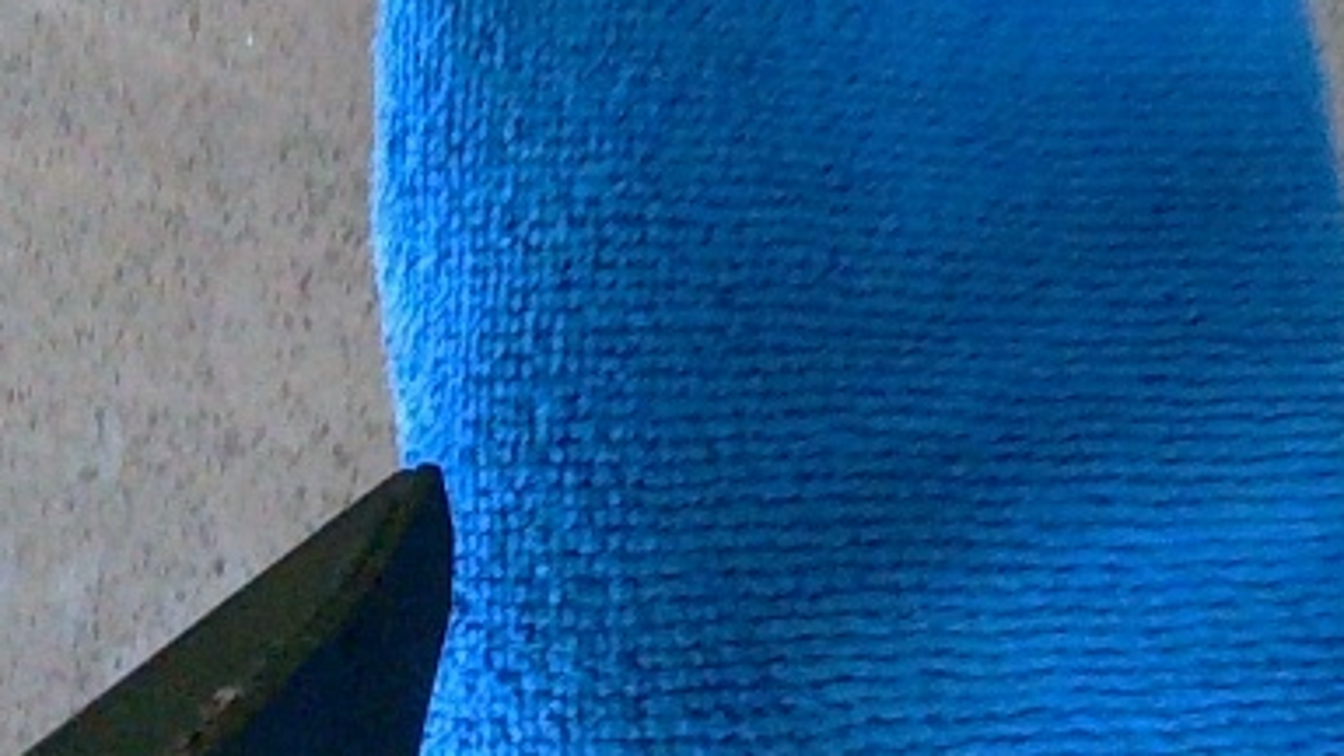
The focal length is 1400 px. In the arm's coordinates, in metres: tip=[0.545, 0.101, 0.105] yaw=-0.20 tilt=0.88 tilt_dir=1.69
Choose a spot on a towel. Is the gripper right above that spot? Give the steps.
Towel: at (876, 425)
Going straight down, the gripper lands at: (1090, 564)
Error right in the image: about -0.019 m
Error up in the image: about 0.012 m
Image right, in the arm's axes = (cos(yaw), sin(yaw)) = (cos(-0.20), sin(-0.20)) = (0.980, -0.199)
Image up, in the arm's axes = (-sin(yaw), cos(yaw)) = (0.199, 0.980)
Move = error right * image right + error up * image up = -0.019 * (0.980, -0.199) + 0.012 * (0.199, 0.980) = (-0.016, 0.016) m
Goal = tip + move = (0.545, 0.101) + (-0.016, 0.016) = (0.529, 0.117) m
Length of the move = sqrt((-0.016)^2 + 0.016^2) = 0.023 m
Lined up (within 0.02 m)? 0.023 >= 0.02, so no
